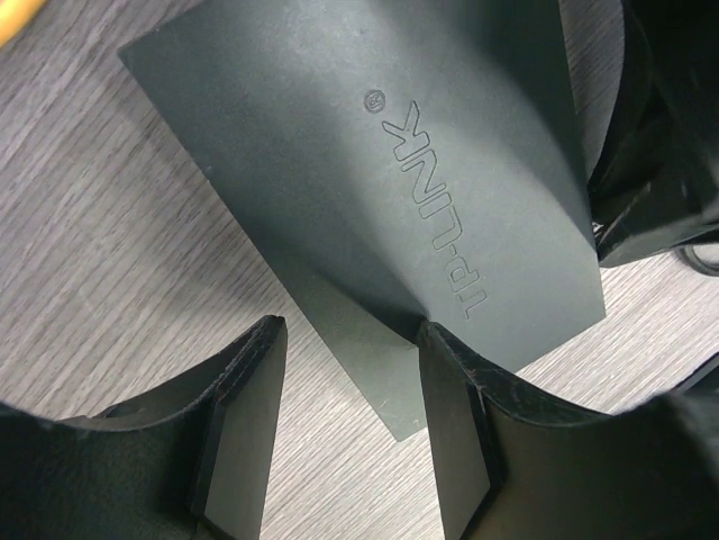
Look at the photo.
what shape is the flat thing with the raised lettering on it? it's rectangular.
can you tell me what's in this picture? a dark flat tp-link item lies on a wood-grain surface between two black gripper fingers, with a black object on the right and a bit of something yellow in the top left corner.
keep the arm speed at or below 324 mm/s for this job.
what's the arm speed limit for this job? 324 mm/s
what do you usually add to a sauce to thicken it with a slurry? cornstarch mixed with cold water
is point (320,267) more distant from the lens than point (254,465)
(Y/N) Y.
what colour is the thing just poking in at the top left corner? it's yellow.
